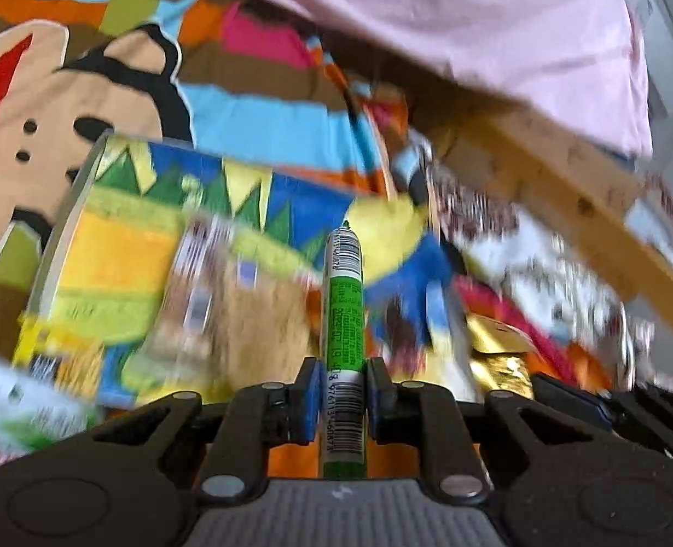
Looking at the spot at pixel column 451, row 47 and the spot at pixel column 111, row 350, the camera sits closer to the spot at pixel column 111, row 350.
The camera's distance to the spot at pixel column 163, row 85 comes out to 372 mm.
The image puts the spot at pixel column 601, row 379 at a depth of 340 mm.
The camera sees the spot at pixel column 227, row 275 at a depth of 259 mm.
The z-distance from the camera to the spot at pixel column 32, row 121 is 266 mm.
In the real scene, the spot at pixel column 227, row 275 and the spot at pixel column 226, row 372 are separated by 67 mm, point to point.
